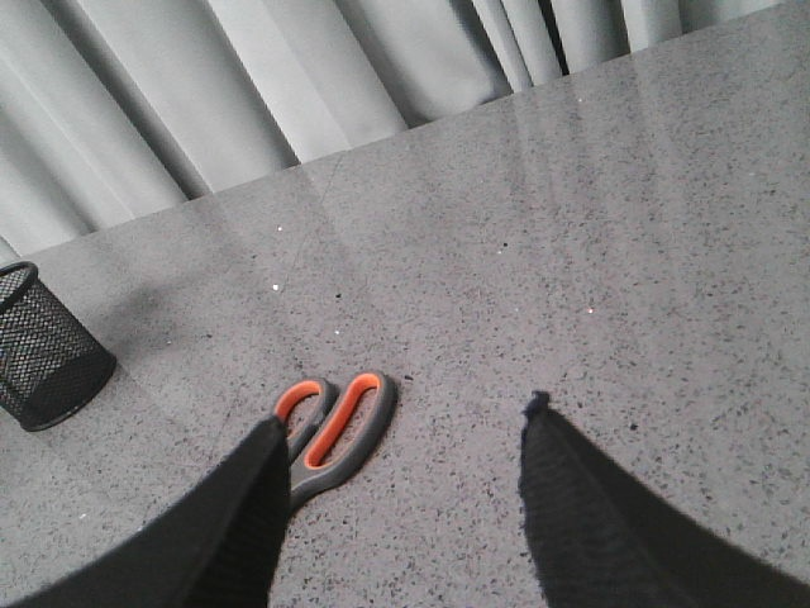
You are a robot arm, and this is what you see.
Operator question: how far should I jog the arm left/right and up/down to center on the scissors? No need to be exact.

Left 46 mm, then down 122 mm

What's the forward offset of the scissors from the fingertips along the tool axis? No need to be exact.

Approximately 157 mm

